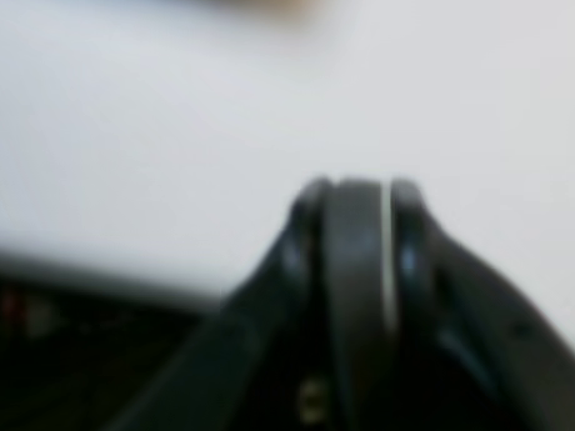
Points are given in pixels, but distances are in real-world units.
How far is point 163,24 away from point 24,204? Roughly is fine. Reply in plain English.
Around 2 inches, point to point.
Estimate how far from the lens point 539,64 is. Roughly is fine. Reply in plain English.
Close to 6 inches.
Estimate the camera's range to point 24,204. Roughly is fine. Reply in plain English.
It's about 6 inches away.
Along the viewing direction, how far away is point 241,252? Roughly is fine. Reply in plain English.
Approximately 6 inches.
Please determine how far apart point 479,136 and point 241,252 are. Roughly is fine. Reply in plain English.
They're about 2 inches apart.
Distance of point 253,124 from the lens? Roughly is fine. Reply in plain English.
It's roughly 6 inches from the lens.
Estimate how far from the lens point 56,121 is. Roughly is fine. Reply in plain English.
Roughly 6 inches from the viewpoint.
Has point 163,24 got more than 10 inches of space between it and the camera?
No.
